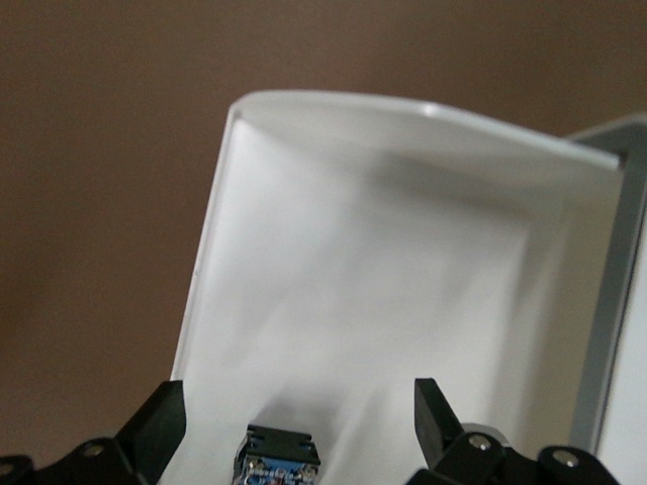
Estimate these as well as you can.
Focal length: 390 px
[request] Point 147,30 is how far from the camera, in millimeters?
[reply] Its depth is about 375 mm.
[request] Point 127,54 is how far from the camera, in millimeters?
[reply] Its depth is about 372 mm.
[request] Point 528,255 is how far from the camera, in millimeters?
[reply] Its depth is about 215 mm.
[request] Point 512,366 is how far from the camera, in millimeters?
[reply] Its depth is about 223 mm.
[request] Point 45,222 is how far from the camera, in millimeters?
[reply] Its depth is about 364 mm.
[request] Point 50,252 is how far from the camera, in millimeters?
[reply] Its depth is about 365 mm.
